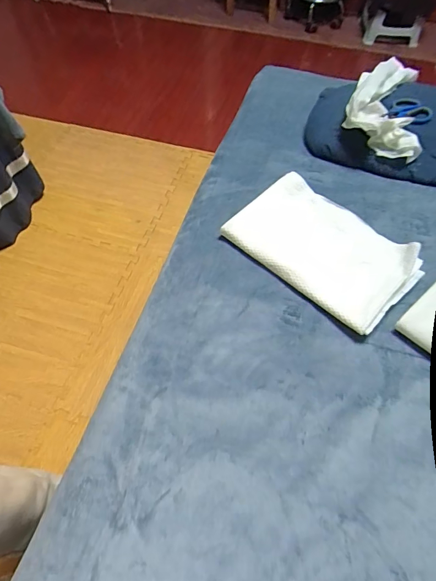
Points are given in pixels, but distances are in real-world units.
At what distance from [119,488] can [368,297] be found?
0.36 meters

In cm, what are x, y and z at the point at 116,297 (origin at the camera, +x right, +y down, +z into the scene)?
(-32.0, 2.2, 126.4)

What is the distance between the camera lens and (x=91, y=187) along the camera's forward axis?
1530 millimetres

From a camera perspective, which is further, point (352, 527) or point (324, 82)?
point (324, 82)

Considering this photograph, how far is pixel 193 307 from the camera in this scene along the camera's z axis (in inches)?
20.76

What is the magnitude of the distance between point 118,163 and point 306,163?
1061mm

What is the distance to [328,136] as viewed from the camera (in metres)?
0.67

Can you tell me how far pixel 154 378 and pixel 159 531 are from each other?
15.8 centimetres

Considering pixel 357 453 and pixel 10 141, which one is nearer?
pixel 357 453

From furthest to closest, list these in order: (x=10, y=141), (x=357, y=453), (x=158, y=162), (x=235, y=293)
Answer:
(x=158, y=162), (x=10, y=141), (x=235, y=293), (x=357, y=453)

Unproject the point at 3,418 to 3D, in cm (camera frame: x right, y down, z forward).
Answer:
(-56.6, 33.7, 105.0)

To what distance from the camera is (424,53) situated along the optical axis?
2059mm

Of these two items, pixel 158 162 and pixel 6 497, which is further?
pixel 158 162

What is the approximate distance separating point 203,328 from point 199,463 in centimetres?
16.0

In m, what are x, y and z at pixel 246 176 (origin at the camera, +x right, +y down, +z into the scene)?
(0.047, -0.189, 0.663)

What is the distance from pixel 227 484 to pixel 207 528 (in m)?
0.04

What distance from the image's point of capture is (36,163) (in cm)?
150.2

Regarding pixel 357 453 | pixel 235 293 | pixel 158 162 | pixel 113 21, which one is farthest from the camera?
pixel 113 21

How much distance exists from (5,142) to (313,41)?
1658 millimetres

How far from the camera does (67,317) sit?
122.9 centimetres

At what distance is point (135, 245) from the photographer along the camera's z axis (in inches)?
53.67

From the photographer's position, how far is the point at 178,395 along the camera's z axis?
45.9 centimetres

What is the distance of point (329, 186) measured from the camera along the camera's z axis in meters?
0.65
